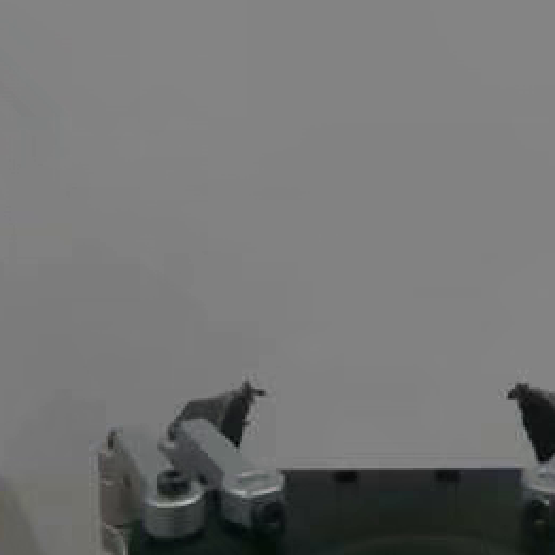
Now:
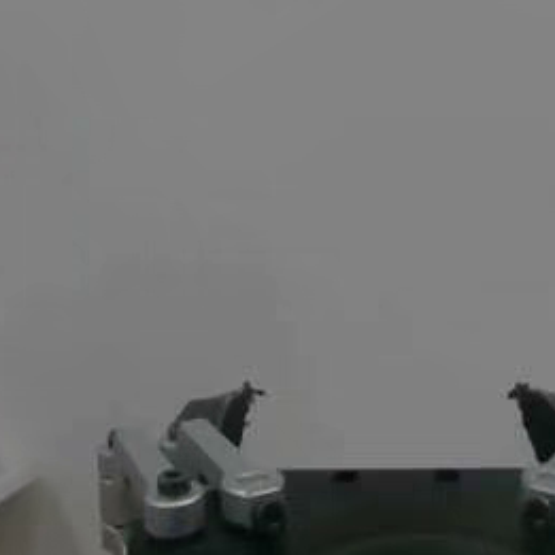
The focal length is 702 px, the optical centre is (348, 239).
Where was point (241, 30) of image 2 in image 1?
[192, 27]
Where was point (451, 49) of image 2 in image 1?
[401, 45]
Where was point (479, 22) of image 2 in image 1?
[428, 18]
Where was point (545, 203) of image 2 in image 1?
[494, 196]
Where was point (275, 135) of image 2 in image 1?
[227, 130]
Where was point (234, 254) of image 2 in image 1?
[189, 249]
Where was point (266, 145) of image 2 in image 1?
[219, 141]
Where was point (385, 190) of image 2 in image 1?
[338, 185]
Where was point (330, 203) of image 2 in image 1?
[283, 198]
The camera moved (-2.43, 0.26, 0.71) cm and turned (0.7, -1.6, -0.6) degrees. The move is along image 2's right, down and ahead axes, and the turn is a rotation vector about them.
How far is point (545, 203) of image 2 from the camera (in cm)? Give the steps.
In image 1: (494, 196)
Lens distortion: small
With the camera's turn undone = (494, 196) rotated by (-0.7, 1.6, 0.6) degrees = (515, 206)
Shift in x = 515 - 545 = -30 px
Pixels from centre = 515 - 348 = 167 px
Depth = (focal length * move right - pixels from centre * move ahead) / shift = (702 * (-2.43) - 167 * 0.71) / (-30) = (-1705.86 - 118.57) / (-30) = -1824.43 / (-30) = 60.8 cm
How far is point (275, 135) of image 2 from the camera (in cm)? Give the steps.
In image 1: (227, 130)
Lens distortion: small
With the camera's turn undone = (227, 130) rotated by (-0.7, 1.6, 0.6) degrees = (248, 138)
Shift in x = 248 - 275 = -27 px
Pixels from centre = 248 - 348 = -100 px
Depth = (focal length * move right - pixels from centre * move ahead) / shift = (702 * (-2.43) - (-100) * 0.71) / (-27) = (-1705.86 - (-71)) / (-27) = -1634.86 / (-27) = 60.6 cm
